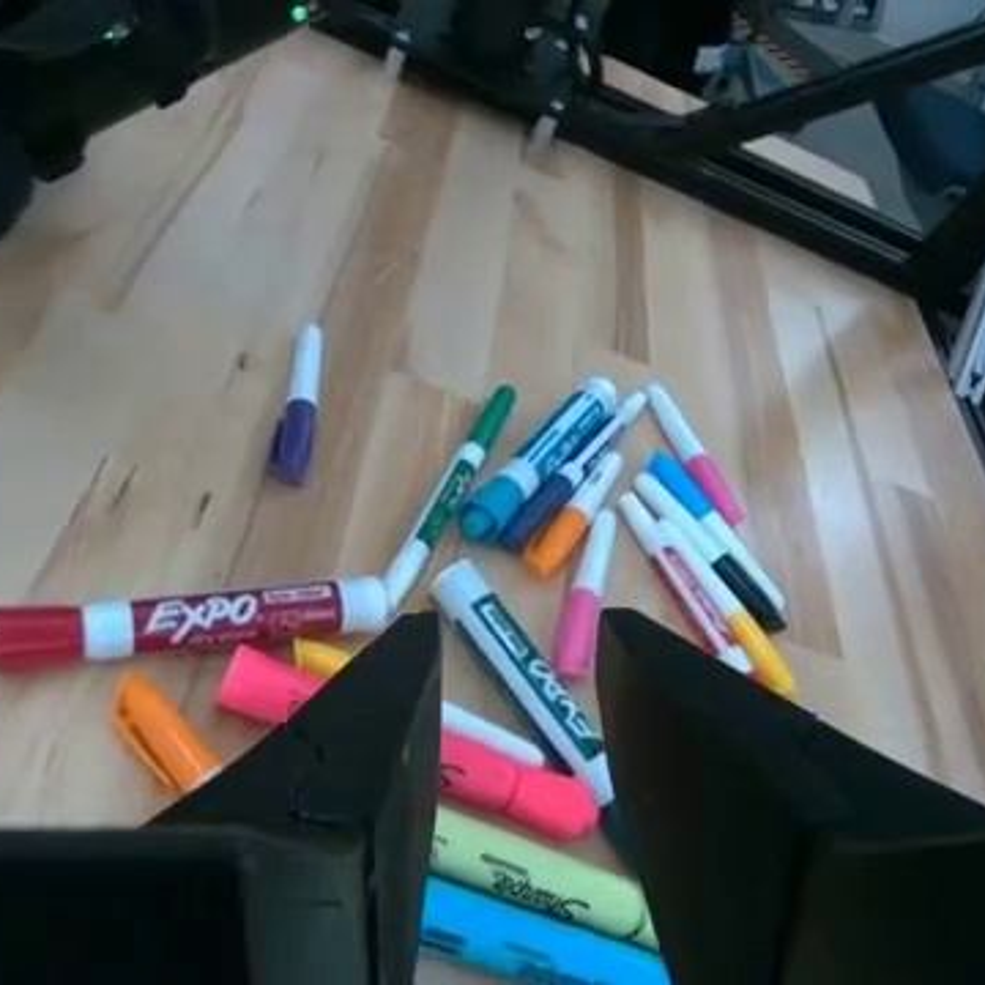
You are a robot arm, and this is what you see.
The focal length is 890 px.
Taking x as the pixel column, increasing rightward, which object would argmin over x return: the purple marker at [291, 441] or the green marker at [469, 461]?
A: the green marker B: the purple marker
B: the purple marker
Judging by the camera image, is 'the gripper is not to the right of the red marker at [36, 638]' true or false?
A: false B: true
A: false
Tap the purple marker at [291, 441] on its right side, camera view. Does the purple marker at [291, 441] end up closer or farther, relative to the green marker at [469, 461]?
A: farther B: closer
A: farther
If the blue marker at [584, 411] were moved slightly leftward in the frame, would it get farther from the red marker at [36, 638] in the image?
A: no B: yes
A: no
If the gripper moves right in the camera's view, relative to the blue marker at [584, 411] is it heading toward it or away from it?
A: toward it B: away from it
A: toward it
